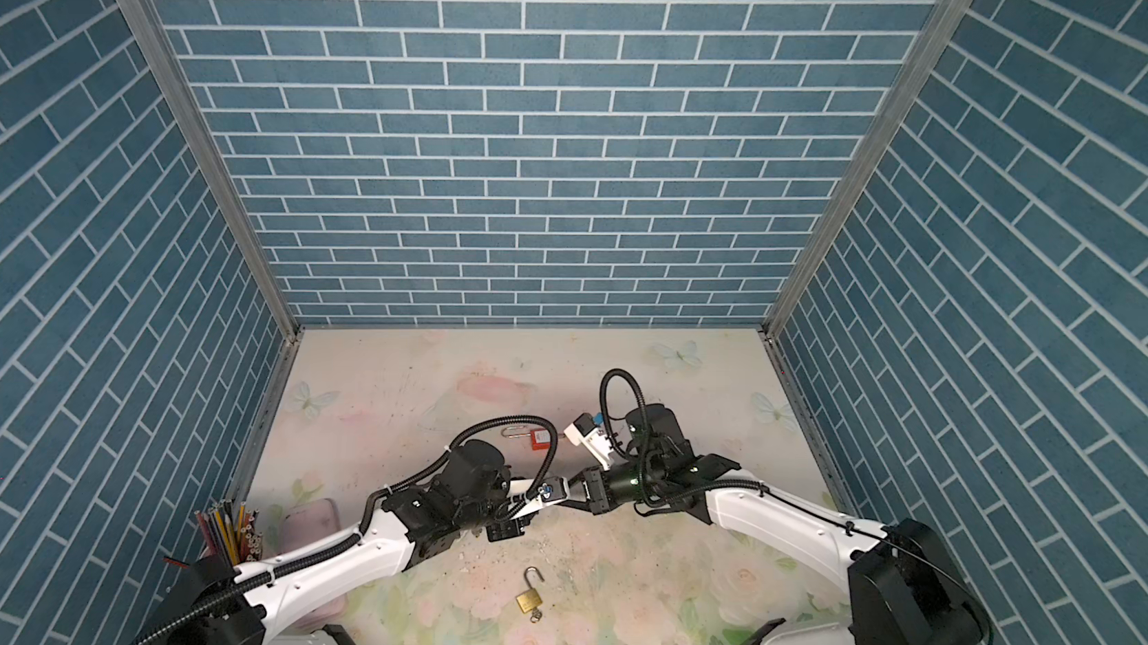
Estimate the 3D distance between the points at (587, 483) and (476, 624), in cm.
29.8
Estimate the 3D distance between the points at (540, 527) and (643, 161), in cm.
70.4
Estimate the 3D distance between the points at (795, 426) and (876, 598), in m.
0.705
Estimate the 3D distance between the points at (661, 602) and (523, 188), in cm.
78.8
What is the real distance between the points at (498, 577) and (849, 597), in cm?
53.8
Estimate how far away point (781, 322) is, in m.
1.247
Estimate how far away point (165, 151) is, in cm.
82.6
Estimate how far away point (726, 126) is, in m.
0.901
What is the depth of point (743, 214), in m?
1.035
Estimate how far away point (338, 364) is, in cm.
116.9
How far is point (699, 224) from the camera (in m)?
1.054
